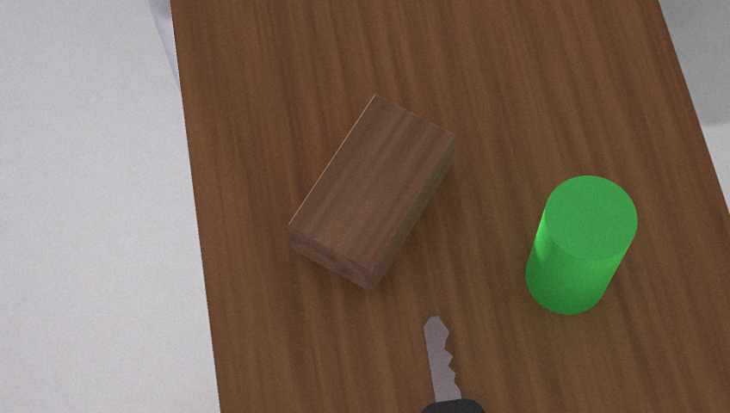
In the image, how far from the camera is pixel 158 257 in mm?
1022

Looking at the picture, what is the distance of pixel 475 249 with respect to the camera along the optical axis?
374 millimetres

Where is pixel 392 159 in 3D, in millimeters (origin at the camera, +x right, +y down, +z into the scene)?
(9, -15, 364)

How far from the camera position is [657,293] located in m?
0.37

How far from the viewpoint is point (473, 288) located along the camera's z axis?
0.37m

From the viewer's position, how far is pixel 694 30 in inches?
43.57

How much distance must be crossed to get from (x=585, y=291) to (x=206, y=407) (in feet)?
2.20

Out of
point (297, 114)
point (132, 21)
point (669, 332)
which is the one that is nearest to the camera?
point (669, 332)

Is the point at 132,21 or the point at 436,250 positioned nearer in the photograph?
the point at 436,250

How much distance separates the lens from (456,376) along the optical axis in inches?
14.05

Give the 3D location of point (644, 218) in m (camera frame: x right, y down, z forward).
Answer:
(0.096, 0.004, 0.377)

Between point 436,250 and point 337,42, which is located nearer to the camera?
point 436,250

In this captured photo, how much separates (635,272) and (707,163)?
0.05m

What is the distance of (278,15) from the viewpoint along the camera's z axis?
1.356 feet

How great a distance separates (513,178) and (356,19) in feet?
0.28

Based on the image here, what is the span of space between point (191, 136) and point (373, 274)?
89 mm

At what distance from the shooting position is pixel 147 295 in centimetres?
100.7

